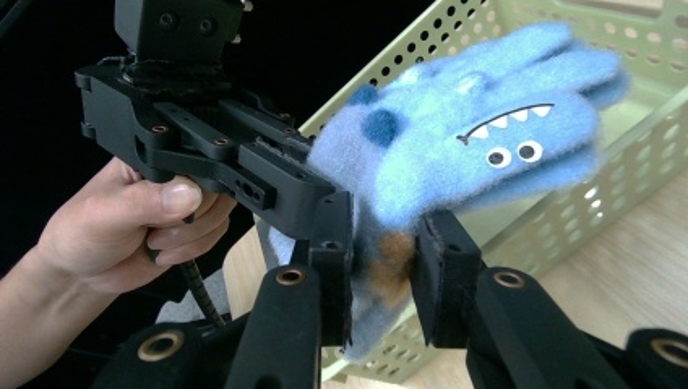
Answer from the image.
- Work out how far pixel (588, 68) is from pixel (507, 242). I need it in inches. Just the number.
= 3.9
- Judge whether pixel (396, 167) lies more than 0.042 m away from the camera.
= yes
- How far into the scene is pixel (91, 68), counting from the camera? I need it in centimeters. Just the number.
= 15.3
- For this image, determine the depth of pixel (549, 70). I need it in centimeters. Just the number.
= 8.9
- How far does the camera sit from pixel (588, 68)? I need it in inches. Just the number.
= 3.4
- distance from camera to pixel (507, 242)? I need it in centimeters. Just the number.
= 16.8
